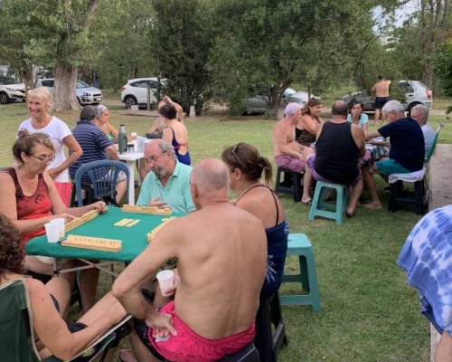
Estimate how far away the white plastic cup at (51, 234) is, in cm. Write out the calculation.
Opposite edges: (50, 222), (50, 242)
Physical size ≈ 11.7 cm
Apparent size = 242 - 222 = 20 px
Focal length ≈ 470 px
Distance from the camera = focal length × physical size / apparent size = 470 × 11.7 / 20 = 274.9 cm
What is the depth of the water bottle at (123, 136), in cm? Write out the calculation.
Opposite edges: (121, 123), (123, 152)
Physical size ≈ 36.0 cm
Apparent size = √((123 - 121)² + (152 - 123)²) = 29 px
Distance from the camera = focal length × physical size / apparent size = 470 × 36.0 / 29 = 583.4 cm
